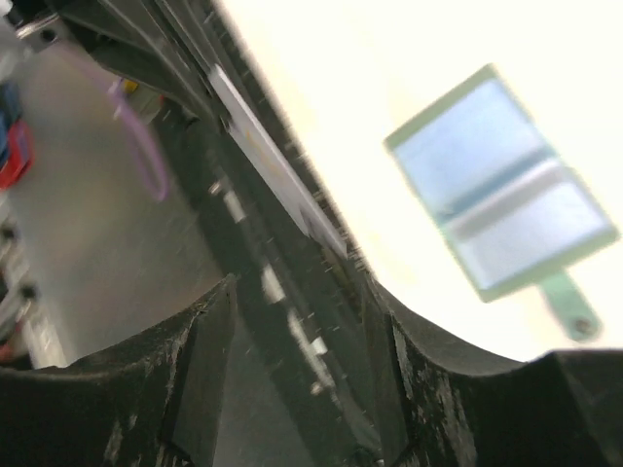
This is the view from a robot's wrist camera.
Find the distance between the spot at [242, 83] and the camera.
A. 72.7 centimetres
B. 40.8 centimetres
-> B
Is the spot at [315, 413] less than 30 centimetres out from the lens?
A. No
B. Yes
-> A
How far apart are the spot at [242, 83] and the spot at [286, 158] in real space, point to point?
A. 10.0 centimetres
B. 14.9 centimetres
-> A
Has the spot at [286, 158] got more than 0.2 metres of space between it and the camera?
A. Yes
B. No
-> A
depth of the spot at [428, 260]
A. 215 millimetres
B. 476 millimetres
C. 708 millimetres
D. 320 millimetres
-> D
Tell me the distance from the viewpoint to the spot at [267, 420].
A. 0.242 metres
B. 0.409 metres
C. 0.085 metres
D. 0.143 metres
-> B
